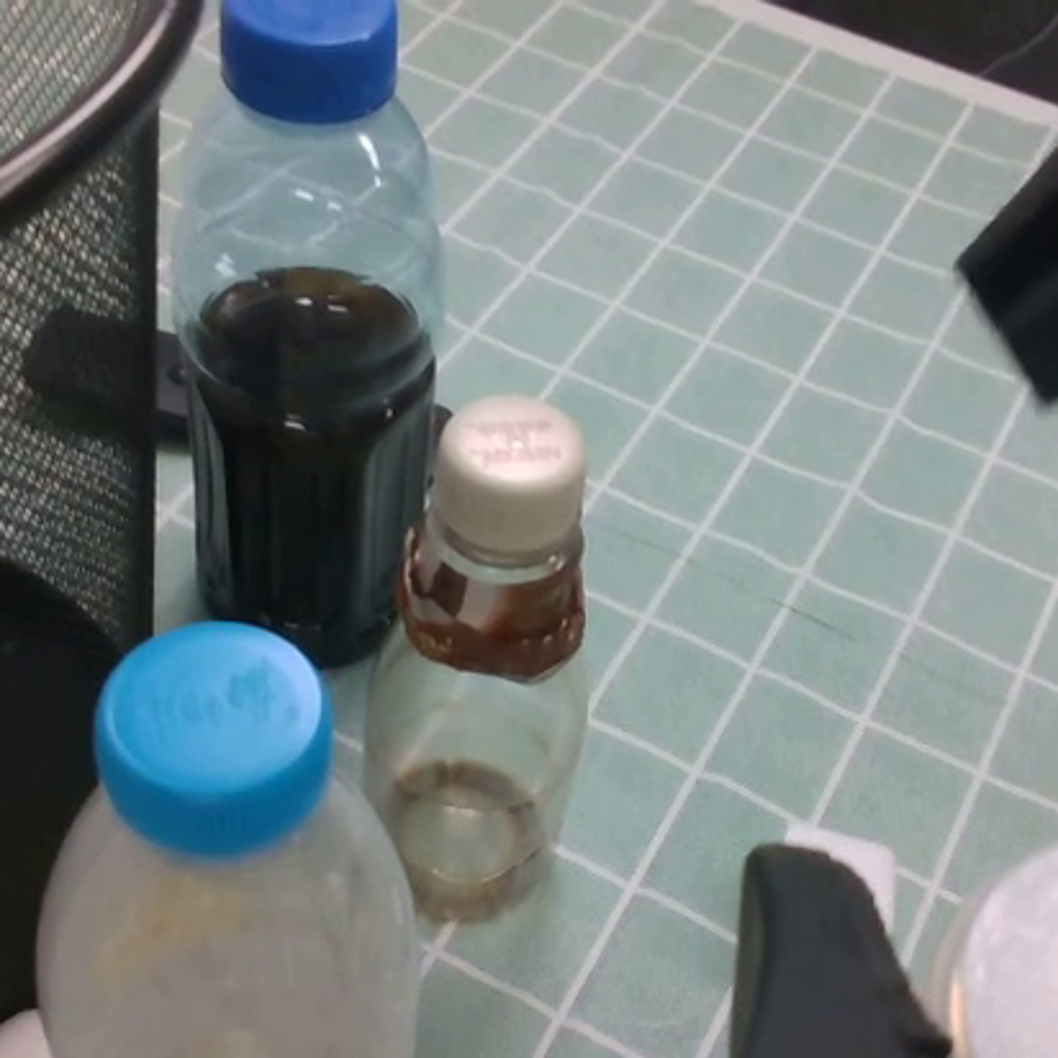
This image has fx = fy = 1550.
A lid slides in horizontally and hides the dark bottle at (x=312, y=360) only after hiding the white cap at (x=507, y=494). From which side of the image does it enter: right or left?
Answer:
right
If a box is put right beside the white cap at (x=507, y=494) on its left-hand side in the picture, is it horizontally closer to the dark bottle at (x=312, y=360) than the white cap at (x=507, y=494) is?
Answer:
yes
